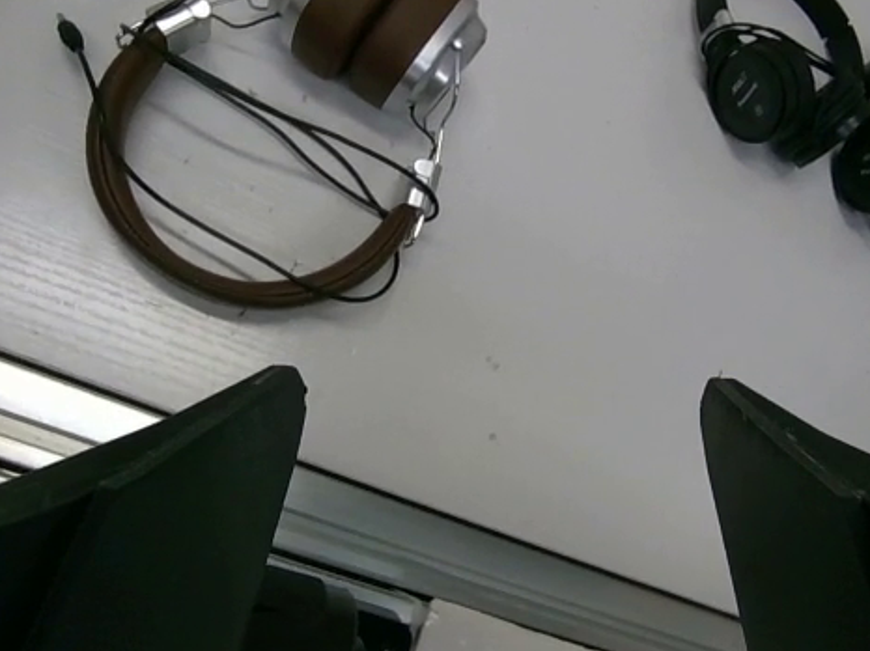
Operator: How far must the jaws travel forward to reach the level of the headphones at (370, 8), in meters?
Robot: 0.237 meters
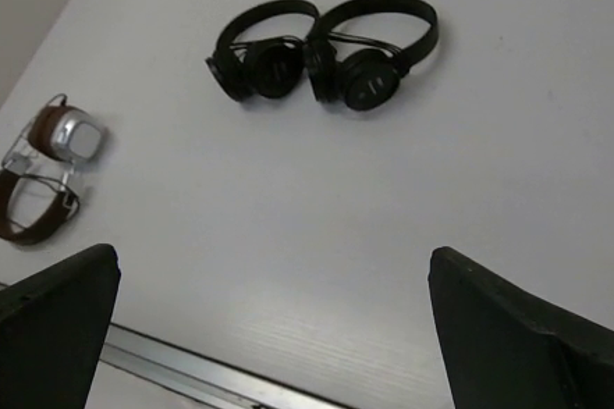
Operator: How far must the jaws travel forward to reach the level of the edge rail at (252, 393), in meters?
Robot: 0.102 meters
